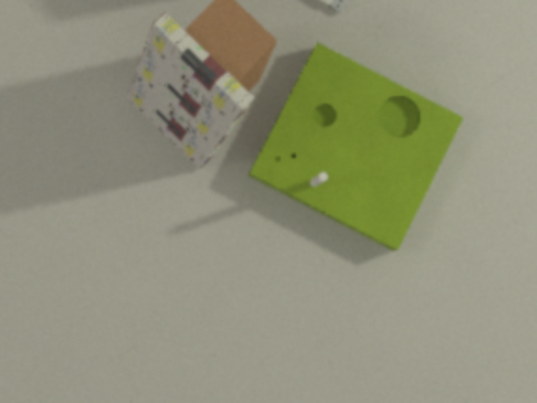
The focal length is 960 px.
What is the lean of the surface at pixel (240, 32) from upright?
~90°.
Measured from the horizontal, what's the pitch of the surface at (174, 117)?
~76°.
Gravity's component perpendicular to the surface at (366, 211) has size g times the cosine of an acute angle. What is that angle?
~0°.
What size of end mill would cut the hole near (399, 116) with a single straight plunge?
~3.6 cm.
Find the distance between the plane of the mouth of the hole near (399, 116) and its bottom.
~0.7 cm.
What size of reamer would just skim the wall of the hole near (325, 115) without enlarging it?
~2.0 cm.
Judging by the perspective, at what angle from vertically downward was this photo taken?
~7°.
